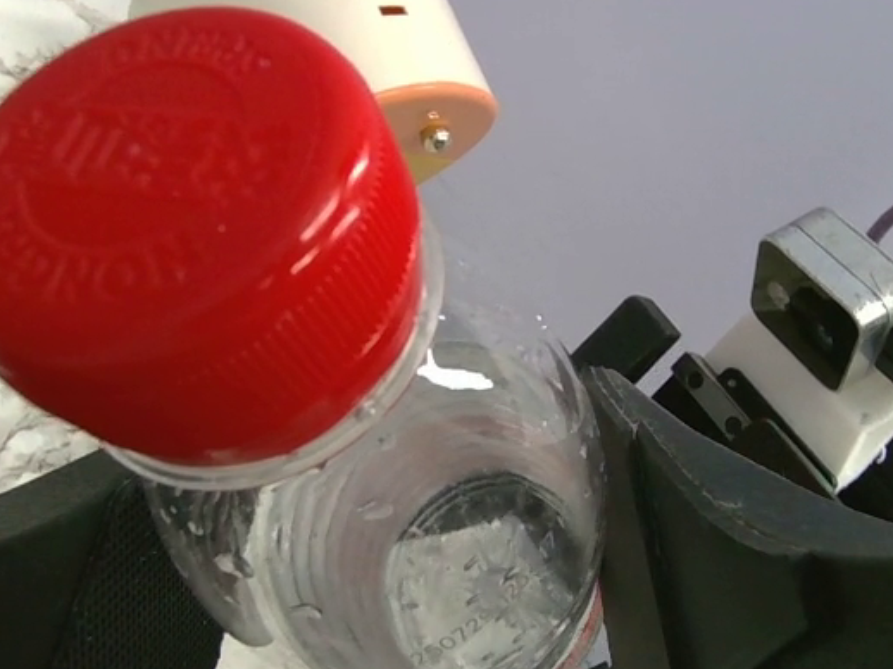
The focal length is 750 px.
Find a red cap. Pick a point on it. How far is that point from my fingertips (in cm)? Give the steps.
Where the fingertips would meet: at (419, 383), depth ≈ 14.9 cm
Red cap: at (178, 219), depth ≈ 6.0 cm
Ahead = object depth − fingertip depth = 6.0 − 14.9 = -8.9 cm
Right of the fingertips ≈ -1.5 cm
Down from the fingertips ≈ -2.4 cm
Straight-line distance = √(ahead² + right² + down²) = √((-8.9)² + (-1.5)² + (-2.4)²) = 9.3 cm
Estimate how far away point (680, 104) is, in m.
0.75
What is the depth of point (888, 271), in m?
0.21
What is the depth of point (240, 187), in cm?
6.0
